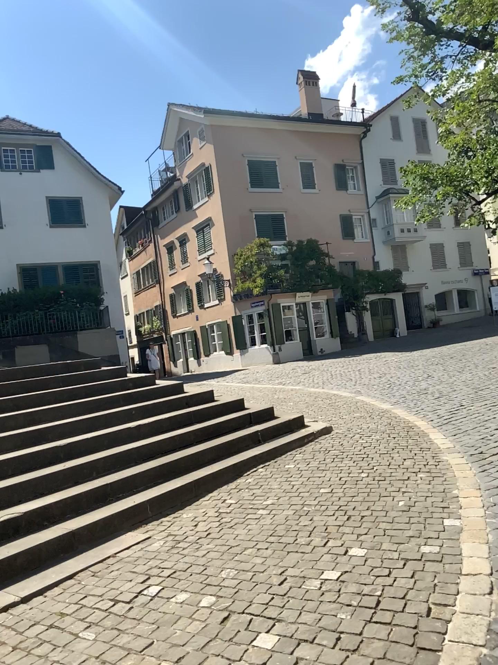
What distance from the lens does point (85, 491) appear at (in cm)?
450

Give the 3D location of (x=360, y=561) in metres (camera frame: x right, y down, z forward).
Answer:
(0.62, 1.30, 3.12)

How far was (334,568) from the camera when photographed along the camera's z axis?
10.0ft

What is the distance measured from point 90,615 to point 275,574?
99cm

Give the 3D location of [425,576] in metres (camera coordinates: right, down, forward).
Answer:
(0.90, 1.27, 2.85)

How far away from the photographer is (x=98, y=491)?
15.0 feet

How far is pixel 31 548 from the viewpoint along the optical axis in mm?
3689

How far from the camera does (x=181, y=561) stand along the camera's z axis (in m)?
3.39

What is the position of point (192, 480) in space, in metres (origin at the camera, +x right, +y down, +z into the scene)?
(-0.52, 1.34, 4.96)

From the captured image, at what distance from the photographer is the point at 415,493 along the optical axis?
4.14 metres

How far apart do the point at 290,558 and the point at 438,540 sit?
88 cm

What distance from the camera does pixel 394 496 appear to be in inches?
164

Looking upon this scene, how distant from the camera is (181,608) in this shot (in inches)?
111

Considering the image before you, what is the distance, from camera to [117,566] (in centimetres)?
345
